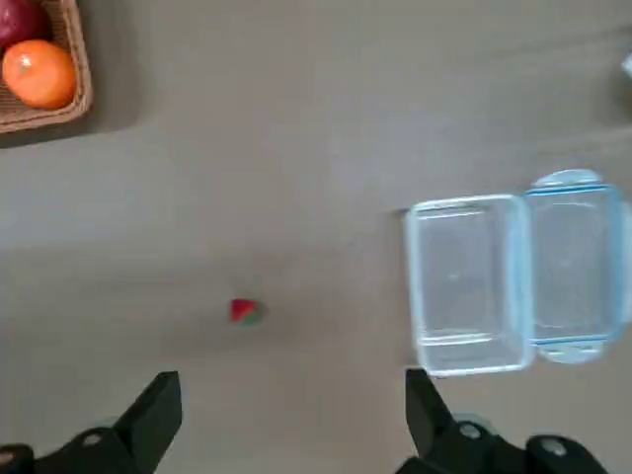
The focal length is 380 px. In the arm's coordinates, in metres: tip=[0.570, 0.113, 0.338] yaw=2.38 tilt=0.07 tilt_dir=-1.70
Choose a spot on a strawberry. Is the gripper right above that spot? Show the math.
Strawberry: pixel (245, 312)
Going straight down, the gripper lands at: (322, 266)
Gap right in the image ≈ -0.098 m
Gap up in the image ≈ -0.059 m
Image right, in the arm's axes = (cos(yaw), sin(yaw)) = (cos(2.38), sin(2.38)) = (-0.724, 0.690)
Image up, in the arm's axes = (-sin(yaw), cos(yaw)) = (-0.690, -0.724)
Move = gap right * image right + gap up * image up = -0.098 * (-0.724, 0.690) + (-0.059) * (-0.690, -0.724) = (0.112, -0.025) m
New position = tip + move = (0.570, 0.113) + (0.112, -0.025) = (0.682, 0.088) m
Length of the move = sqrt(0.112^2 + (-0.025)^2) = 0.115 m
Lined up (within 0.02 m)? 0.115 >= 0.02, so no
